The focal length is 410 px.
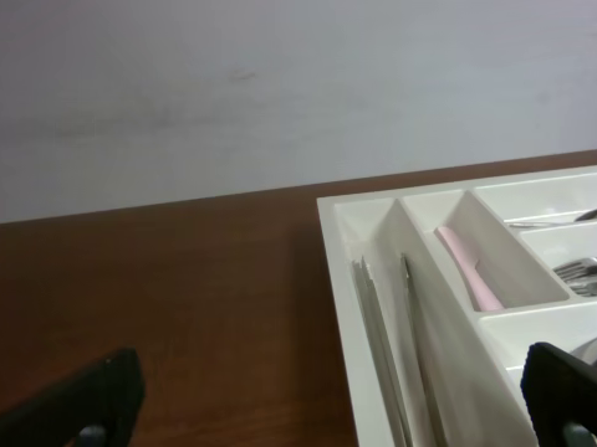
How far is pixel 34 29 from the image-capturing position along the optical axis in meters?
0.531

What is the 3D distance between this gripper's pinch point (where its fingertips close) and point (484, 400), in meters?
0.203

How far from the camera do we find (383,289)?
384mm

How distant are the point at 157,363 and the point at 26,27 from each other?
0.460 meters

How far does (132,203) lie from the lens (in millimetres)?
643

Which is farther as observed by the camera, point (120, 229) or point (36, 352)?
point (120, 229)

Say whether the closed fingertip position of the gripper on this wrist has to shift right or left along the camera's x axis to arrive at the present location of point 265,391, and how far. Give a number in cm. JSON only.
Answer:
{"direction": "left", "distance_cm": 3.2}

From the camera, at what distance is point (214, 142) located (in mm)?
603

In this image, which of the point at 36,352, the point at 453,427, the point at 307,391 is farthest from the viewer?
the point at 36,352

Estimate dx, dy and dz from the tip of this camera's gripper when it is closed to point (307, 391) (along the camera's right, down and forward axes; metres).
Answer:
(-0.001, 0.091, 0.205)

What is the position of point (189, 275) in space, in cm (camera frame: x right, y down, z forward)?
(-11.8, 5.7, 45.6)

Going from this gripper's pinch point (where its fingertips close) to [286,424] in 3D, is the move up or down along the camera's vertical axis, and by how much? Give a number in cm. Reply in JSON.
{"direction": "down", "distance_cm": 10.4}

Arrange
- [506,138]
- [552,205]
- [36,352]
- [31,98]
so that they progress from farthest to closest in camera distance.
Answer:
[506,138] > [31,98] > [552,205] > [36,352]

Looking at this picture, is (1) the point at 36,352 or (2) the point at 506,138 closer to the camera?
(1) the point at 36,352

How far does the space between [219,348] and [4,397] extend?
16.6 cm

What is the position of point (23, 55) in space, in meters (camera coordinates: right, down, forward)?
(-0.349, -0.215, 0.545)

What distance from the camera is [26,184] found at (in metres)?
0.623

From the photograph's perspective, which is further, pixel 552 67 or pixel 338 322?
pixel 552 67

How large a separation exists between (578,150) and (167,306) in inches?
26.40

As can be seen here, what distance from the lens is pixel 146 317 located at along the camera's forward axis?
403mm

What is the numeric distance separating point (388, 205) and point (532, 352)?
1.211ft

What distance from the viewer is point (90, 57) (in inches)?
21.56

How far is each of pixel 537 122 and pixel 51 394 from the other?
0.709 meters

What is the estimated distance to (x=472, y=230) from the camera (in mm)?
424

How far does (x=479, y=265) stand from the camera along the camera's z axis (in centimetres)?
39.4

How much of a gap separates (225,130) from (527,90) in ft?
1.510

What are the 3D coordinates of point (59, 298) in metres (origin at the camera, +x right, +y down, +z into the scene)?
(-0.250, 0.079, 0.447)
